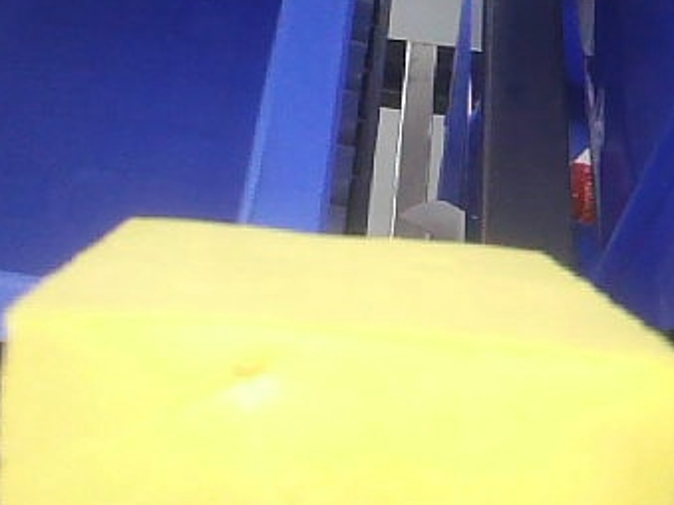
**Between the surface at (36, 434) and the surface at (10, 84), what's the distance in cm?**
Around 42.0 centimetres, point to point.

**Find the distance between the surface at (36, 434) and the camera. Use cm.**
It's roughly 7.7 centimetres from the lens.

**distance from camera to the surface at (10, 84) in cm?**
46.4 centimetres.

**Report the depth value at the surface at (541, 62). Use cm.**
The depth is 47.0 centimetres.

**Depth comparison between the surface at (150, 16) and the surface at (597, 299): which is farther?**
the surface at (150, 16)

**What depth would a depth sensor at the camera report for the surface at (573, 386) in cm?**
7.8 centimetres.

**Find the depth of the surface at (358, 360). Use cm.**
Estimated at 7.6 centimetres.

